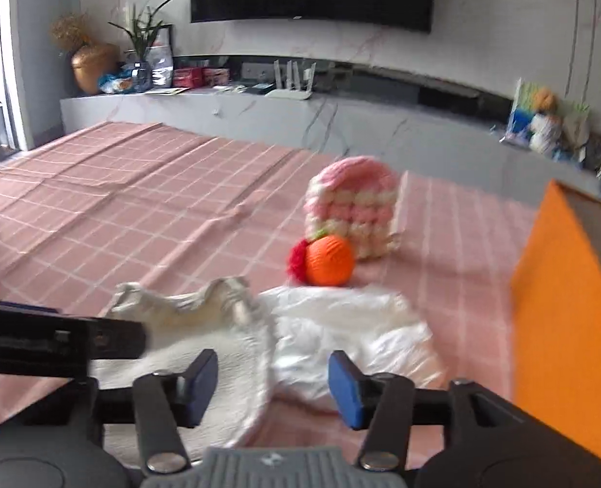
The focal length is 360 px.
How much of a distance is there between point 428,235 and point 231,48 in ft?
5.881

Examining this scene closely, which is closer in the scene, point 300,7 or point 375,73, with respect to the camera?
point 300,7

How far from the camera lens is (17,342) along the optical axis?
9.2cm

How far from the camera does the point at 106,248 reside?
0.342m

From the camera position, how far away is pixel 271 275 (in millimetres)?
321

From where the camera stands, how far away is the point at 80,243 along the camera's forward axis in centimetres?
34.9

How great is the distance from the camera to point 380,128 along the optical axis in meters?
1.470

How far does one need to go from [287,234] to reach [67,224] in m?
0.269

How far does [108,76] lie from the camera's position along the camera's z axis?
6.212ft

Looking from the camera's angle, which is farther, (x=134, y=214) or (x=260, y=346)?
(x=134, y=214)

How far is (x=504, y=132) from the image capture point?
4.751 ft

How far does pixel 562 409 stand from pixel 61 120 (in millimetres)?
2933

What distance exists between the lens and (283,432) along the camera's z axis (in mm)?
193

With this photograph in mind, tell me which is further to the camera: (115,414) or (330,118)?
(330,118)

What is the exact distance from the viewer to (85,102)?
6.357 ft

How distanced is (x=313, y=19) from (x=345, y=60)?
256mm

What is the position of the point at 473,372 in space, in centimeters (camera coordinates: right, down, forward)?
(12.9, 9.2, 23.5)

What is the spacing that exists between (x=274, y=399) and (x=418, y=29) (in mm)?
1609

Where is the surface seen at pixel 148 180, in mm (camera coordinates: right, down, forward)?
(-219, -96, 490)

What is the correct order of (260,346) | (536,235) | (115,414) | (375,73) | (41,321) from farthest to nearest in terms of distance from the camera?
(375,73)
(536,235)
(260,346)
(41,321)
(115,414)

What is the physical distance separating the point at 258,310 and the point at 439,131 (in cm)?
138.5

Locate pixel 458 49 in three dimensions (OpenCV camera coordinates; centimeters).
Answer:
(73.3, -89.6, 138.0)

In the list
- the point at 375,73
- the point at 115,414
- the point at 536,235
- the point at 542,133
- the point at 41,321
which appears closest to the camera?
the point at 115,414
